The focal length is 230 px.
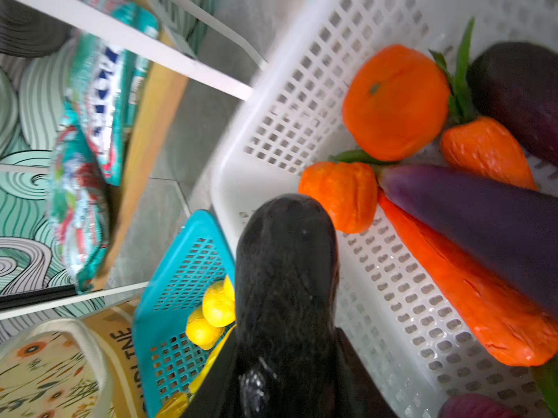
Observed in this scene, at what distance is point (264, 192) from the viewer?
24.0 cm

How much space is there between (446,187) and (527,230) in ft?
0.144

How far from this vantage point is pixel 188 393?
0.970ft

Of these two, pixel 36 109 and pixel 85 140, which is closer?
pixel 85 140

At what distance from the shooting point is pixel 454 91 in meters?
0.152

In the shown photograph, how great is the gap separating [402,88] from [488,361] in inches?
7.57

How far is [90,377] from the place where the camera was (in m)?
0.293

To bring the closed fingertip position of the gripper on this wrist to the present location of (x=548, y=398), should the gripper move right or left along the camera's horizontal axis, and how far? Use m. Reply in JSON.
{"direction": "right", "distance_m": 0.122}

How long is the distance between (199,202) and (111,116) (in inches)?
10.11

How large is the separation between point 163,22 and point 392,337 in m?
0.295

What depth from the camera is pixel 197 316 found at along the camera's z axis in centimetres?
34.6

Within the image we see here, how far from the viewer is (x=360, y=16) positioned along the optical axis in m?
0.161

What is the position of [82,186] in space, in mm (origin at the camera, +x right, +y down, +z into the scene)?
(-171, -18, 210)

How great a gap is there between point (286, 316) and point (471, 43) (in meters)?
0.219

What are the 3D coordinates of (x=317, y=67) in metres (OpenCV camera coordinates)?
(0.030, -0.102, 0.180)

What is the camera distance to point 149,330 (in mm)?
354

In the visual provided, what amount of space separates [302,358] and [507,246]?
0.120 meters

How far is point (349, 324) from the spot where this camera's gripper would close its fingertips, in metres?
0.124

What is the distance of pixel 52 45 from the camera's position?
1.276 ft

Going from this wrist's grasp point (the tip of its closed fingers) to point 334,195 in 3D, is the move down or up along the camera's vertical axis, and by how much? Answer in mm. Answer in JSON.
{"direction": "up", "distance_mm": 58}

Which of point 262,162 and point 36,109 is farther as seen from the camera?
point 36,109

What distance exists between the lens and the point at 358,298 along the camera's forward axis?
0.217m

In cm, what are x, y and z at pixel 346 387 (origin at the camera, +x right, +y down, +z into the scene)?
(1.9, 4.7, 6.6)

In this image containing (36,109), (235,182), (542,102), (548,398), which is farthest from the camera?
(36,109)

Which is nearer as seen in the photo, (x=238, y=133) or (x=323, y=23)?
(x=323, y=23)

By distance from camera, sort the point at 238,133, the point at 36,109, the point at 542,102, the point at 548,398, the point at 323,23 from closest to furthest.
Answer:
the point at 548,398 < the point at 542,102 < the point at 323,23 < the point at 238,133 < the point at 36,109

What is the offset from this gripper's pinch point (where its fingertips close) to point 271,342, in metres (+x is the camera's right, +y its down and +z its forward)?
(-0.004, -0.013, -0.026)
